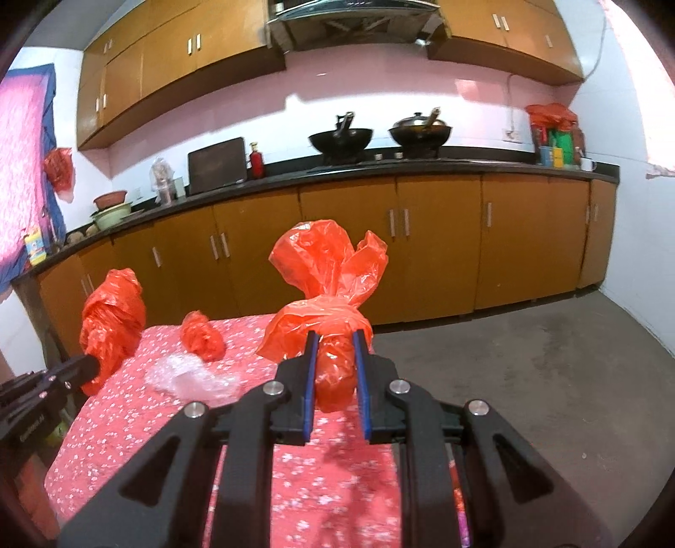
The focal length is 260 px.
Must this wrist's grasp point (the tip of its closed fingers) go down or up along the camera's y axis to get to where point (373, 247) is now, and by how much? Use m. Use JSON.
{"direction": "up", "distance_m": 0.054}

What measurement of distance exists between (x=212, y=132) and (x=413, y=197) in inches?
52.70

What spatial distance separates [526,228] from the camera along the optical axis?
3.176 ft

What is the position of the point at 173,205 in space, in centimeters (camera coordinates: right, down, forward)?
(-74.5, -31.7, 99.3)

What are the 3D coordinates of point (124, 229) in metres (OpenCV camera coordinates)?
(-1.154, -0.249, 1.049)

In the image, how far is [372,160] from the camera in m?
1.13

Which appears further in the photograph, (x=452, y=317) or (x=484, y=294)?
(x=452, y=317)

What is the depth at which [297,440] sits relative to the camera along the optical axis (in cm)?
6.4

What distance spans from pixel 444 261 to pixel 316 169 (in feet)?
2.27

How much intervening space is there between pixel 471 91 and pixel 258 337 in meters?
1.80

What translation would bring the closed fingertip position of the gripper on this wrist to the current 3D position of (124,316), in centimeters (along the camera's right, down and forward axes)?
(-17.8, -0.1, 3.3)

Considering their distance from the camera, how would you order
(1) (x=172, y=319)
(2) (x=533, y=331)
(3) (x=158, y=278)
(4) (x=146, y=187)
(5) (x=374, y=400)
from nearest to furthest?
(5) (x=374, y=400) → (2) (x=533, y=331) → (3) (x=158, y=278) → (1) (x=172, y=319) → (4) (x=146, y=187)

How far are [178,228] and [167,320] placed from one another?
0.57m

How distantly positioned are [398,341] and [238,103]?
1675 millimetres

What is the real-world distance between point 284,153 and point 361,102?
1.839 feet

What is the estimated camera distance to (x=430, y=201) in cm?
96.2

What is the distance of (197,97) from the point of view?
125.3 centimetres

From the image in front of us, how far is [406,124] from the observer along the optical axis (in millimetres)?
1039

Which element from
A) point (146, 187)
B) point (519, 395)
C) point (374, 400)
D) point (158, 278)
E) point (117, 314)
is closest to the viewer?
point (374, 400)

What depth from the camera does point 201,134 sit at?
1373 mm

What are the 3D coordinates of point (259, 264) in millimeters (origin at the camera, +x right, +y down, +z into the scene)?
(-330, -43, 1093)

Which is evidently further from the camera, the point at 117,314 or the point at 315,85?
the point at 315,85

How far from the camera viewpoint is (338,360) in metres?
0.11

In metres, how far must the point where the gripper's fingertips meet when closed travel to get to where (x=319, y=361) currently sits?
0.02

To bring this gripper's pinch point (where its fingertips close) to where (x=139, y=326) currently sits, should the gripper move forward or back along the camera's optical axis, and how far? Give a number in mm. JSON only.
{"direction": "forward", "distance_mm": 49}

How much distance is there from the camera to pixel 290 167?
56.82 inches

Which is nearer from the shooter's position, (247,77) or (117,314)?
(117,314)
